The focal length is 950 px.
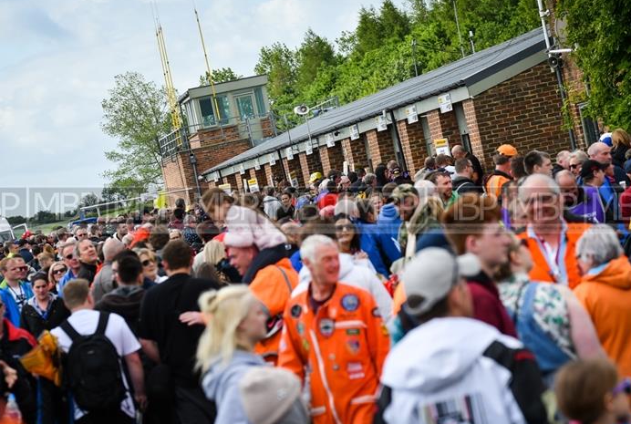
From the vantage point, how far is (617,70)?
600 inches

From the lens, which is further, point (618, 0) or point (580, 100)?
point (580, 100)

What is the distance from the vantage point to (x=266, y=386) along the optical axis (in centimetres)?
442

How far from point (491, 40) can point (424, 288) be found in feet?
168

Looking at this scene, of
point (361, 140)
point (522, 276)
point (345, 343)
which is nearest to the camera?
point (522, 276)

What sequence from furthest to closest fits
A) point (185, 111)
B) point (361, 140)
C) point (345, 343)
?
point (185, 111)
point (361, 140)
point (345, 343)

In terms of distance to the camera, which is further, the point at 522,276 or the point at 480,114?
the point at 480,114

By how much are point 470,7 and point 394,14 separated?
14.4m

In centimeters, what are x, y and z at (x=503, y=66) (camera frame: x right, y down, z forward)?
(398, -309, 2022)

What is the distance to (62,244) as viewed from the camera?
13078 mm

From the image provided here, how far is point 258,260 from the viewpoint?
7247 mm

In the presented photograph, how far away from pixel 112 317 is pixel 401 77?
4804cm

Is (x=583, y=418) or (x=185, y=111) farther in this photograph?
(x=185, y=111)

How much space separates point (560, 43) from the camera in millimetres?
19462

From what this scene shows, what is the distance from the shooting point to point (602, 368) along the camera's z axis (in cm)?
376

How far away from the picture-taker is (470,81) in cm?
2006

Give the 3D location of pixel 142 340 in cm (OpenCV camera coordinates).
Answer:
(-134, 99, 736)

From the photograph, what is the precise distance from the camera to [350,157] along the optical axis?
93.7ft

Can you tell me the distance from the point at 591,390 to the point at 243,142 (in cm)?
4956

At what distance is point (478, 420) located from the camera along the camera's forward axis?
3860 mm

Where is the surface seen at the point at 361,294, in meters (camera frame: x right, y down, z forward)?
(0.28, 0.51, 5.89)

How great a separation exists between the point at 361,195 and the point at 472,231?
8.61 meters

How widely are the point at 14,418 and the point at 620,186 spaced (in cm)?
631
